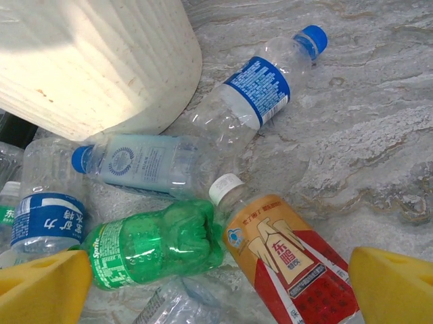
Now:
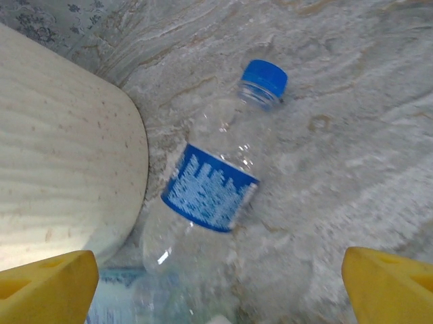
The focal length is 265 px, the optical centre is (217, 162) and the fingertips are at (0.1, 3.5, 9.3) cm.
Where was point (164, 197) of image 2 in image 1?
[228, 82]
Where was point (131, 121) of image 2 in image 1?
[198, 51]
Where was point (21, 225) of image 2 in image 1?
[126, 59]
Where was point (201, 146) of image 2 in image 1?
[264, 57]
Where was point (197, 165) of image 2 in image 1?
[259, 66]
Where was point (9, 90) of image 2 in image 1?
out of view
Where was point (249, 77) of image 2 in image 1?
[306, 32]
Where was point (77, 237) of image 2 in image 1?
[141, 100]
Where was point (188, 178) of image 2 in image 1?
[250, 72]
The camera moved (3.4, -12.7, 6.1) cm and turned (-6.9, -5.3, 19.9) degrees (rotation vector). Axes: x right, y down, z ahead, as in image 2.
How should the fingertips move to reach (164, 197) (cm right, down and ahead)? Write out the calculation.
In image 1: (228, 82)
Lens distortion: small
With the camera's turn undone = (228, 82) rotated by (6.9, 5.3, -19.9) degrees = (218, 43)
Parallax in y = 43 - 197 = -154 px
Pixels from centre = 43 - 162 = -119 px
Depth = (focal length · move down - pixels from centre · move ahead) / parallax = (265 · (-12.7) - (-119) · 6.1) / (-154) = (-3365.5 - (-725.9)) / (-154) = -2639.6 / (-154) = 17.1 cm
Right of the camera = (x - centre x) · depth / focal length = (164 - 217) · 17.1 / 265 = -3.4 cm
Down from the camera = (y - centre y) · depth / focal length = (197 - 162) · 17.1 / 265 = 2.3 cm
From the fingertips = (right, down, depth) - fingertips = (-3.4, 2.3, 17.1) - (0.1, 3.5, 9.3) = (-3.5, -1.2, 7.8) cm
Is that point where the fingertips would close? no
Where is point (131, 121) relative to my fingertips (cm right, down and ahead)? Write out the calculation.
In image 1: (198, 51)
Lens distortion: small
With the camera's turn undone = (198, 51) rotated by (6.9, 5.3, -19.9) degrees = (178, 23)
Parallax in y = 23 - 121 = -98 px
Pixels from centre = 23 - 162 = -139 px
Depth = (focal length · move down - pixels from centre · move ahead) / parallax = (265 · (-12.7) - (-139) · 6.1) / (-98) = (-3365.5 - (-847.9)) / (-98) = -2517.6 / (-98) = 25.7 cm
Right of the camera = (x - centre x) · depth / focal length = (131 - 217) · 25.7 / 265 = -8.3 cm
Down from the camera = (y - centre y) · depth / focal length = (121 - 162) · 25.7 / 265 = -4.0 cm
From the fingertips = (right, down, depth) - fingertips = (-8.3, -4.0, 25.7) - (0.1, 3.5, 9.3) = (-8.4, -7.5, 16.4) cm
Is that point where the fingertips would close? no
